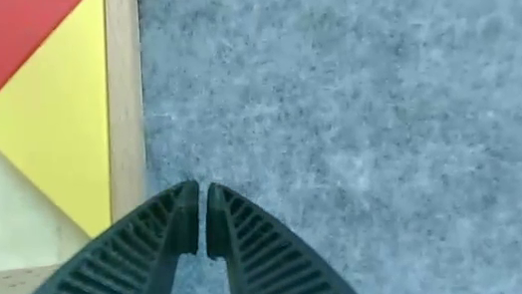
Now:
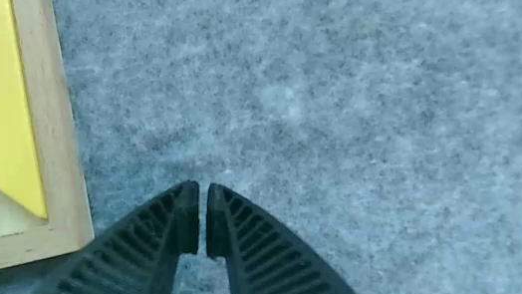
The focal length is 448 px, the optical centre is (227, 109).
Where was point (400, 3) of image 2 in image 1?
[469, 91]
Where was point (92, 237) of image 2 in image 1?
hidden
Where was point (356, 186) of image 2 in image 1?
[412, 260]
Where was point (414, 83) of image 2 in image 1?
[478, 167]
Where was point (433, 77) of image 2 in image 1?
[497, 164]
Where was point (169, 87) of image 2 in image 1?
[240, 141]
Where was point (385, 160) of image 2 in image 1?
[443, 238]
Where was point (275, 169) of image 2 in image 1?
[334, 233]
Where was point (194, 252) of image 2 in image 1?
on the gripper
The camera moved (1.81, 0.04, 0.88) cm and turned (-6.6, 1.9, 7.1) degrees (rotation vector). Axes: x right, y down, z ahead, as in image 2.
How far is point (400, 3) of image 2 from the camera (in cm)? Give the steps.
In image 1: (469, 91)
Lens distortion: small
With the camera's turn undone = (469, 91) rotated by (6.6, -1.9, -7.1) degrees = (446, 11)
Disparity in x = 446 - 400 = 46 px
Pixels from centre = 446 - 227 = 219 px
Depth = (focal length * move right - pixels from centre * move ahead) / disparity = (448 * 1.81 - 219 * 0.88) / 46 = (810.88 - 192.72) / 46 = 618.16 / 46 = 13.4 cm
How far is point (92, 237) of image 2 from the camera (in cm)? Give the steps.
In image 1: hidden, so can't triangulate
Depth: about 13.9 cm
